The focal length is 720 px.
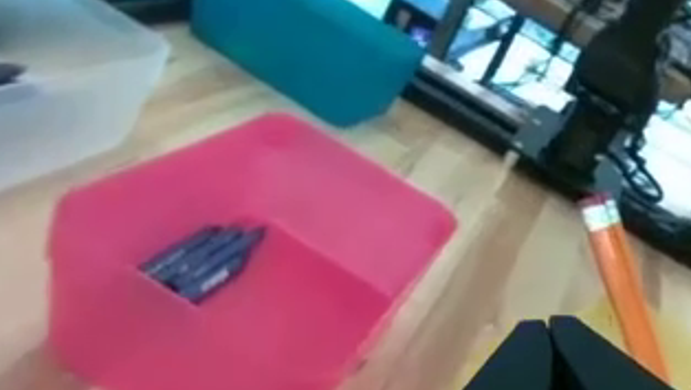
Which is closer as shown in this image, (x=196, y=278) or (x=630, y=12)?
(x=196, y=278)

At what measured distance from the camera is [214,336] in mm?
267

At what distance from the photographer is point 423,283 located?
0.469 metres

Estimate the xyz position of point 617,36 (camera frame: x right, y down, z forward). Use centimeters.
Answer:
(25.2, -14.9, 63.6)

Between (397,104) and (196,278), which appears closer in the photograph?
(196,278)

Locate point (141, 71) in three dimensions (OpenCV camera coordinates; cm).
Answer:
(-11.0, -6.8, 42.5)

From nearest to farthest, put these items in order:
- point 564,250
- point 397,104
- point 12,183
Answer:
point 12,183, point 564,250, point 397,104

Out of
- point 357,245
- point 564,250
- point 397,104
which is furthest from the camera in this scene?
point 397,104

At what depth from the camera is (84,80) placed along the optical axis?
15.27 inches

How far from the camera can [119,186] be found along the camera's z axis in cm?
32.0

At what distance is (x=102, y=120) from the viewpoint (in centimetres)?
42.4

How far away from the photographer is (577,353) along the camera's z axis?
8.6 cm

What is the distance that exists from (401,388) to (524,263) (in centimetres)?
21.5

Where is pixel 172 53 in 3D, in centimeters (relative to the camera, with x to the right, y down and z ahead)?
(-13.4, -11.2, 61.0)

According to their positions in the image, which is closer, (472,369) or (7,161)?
(7,161)

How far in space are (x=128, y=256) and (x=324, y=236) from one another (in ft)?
0.406

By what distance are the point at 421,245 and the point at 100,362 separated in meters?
0.189

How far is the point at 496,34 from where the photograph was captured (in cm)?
309.6

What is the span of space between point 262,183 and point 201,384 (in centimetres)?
17.9

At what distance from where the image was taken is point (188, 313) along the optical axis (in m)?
0.268

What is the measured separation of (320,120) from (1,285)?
0.331m

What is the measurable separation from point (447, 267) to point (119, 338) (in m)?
0.262

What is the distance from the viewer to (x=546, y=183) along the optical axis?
0.714 metres
